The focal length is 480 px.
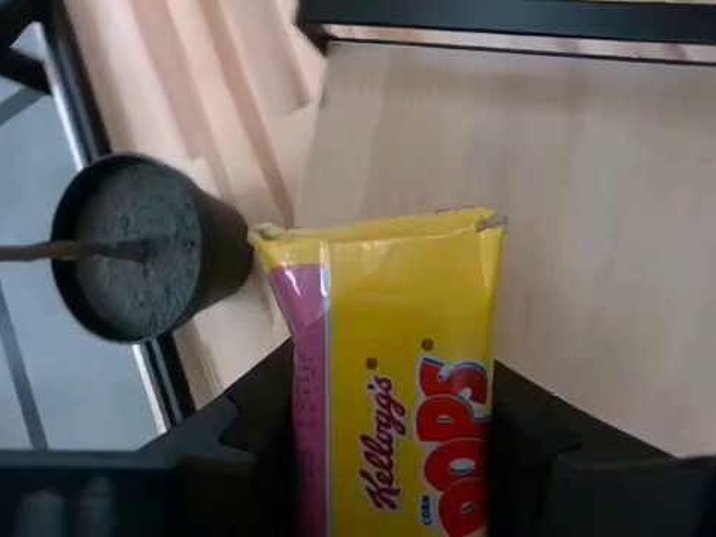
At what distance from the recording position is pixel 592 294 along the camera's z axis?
17.1cm

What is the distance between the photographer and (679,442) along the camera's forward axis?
0.165 m

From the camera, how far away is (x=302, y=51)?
0.356 m

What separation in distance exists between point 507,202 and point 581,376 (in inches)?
2.62

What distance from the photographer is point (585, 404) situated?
0.172 metres

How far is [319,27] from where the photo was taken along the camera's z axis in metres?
0.180

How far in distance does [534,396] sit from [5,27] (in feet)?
1.714

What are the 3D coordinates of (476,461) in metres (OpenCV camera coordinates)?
(0.017, 0.028, 0.071)

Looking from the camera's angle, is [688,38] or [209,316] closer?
[688,38]

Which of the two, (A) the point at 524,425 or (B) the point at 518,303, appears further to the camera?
(B) the point at 518,303

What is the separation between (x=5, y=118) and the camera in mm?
1593

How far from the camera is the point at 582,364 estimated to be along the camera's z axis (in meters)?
0.172

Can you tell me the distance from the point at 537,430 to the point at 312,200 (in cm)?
14.9

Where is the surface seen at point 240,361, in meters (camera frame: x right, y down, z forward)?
(-0.093, 0.074, 0.377)

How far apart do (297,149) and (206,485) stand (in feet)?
1.110

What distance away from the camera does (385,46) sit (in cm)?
18.9

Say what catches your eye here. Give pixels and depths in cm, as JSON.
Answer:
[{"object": "yellow cereal box", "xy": [407, 379], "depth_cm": 7.1}]

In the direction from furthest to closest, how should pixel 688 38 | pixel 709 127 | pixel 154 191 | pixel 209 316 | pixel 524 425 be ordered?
1. pixel 209 316
2. pixel 154 191
3. pixel 709 127
4. pixel 688 38
5. pixel 524 425
